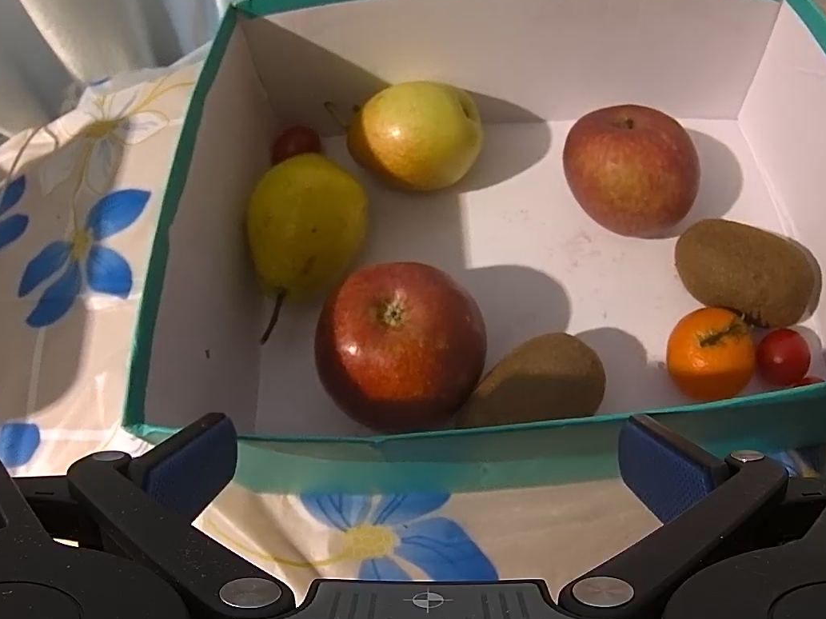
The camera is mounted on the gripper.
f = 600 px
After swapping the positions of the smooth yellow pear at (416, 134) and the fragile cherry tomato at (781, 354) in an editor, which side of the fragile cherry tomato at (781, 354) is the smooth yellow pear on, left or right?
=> Right
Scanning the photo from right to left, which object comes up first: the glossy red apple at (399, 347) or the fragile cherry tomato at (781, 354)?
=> The fragile cherry tomato
